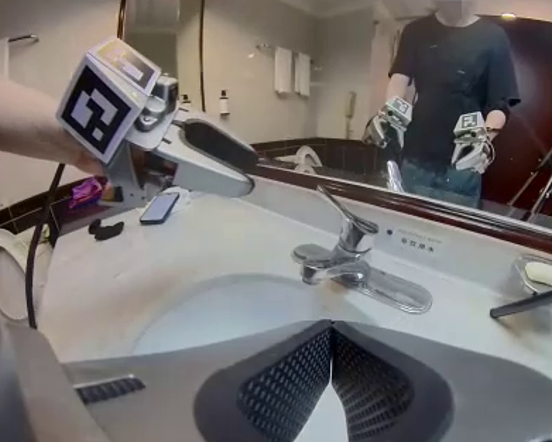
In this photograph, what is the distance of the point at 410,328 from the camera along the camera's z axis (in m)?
0.232

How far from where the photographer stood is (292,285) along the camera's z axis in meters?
0.353

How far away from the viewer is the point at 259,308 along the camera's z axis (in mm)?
319

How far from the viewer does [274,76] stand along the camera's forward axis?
151.5cm

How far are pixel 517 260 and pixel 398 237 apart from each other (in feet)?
0.671

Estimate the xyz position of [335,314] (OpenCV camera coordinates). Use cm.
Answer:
(8.0, 13.5, 28.5)

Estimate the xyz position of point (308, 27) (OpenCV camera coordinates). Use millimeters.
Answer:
(185, -1731, 1496)

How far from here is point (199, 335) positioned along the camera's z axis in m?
0.286

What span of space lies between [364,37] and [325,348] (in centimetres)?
214.9

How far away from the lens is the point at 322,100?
182.1cm

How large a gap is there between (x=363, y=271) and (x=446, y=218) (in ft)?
0.528

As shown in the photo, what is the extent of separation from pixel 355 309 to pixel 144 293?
1.176ft

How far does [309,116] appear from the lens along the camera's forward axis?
73.74 inches

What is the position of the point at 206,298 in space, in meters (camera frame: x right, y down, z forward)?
(-0.116, 0.126, 0.348)

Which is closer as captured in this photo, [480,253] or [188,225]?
[480,253]

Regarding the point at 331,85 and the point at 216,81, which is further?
the point at 331,85

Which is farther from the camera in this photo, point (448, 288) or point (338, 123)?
point (338, 123)

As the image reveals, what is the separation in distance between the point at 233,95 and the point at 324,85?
897 mm

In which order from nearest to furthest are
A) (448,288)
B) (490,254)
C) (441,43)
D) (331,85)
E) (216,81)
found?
(490,254)
(448,288)
(441,43)
(216,81)
(331,85)

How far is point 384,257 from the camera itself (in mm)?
374

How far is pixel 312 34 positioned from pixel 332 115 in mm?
790

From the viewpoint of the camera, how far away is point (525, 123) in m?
0.566

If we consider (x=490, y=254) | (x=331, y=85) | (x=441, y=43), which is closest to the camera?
(x=490, y=254)
